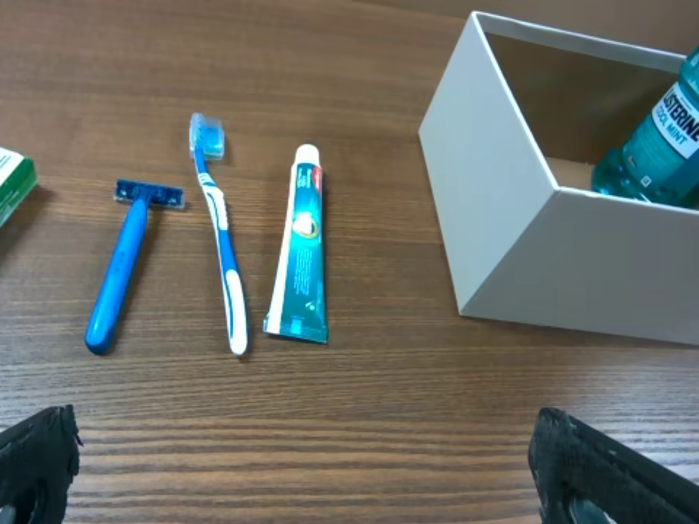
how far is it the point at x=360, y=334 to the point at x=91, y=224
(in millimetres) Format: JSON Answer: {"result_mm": 169}
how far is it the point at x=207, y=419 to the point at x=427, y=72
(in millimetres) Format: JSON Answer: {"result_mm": 405}
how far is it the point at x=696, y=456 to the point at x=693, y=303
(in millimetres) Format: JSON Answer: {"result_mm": 84}
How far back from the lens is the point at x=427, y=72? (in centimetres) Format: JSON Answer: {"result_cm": 48.4}
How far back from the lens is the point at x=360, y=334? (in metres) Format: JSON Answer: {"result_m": 0.267}
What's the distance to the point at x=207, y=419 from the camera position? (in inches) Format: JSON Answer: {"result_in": 8.4}
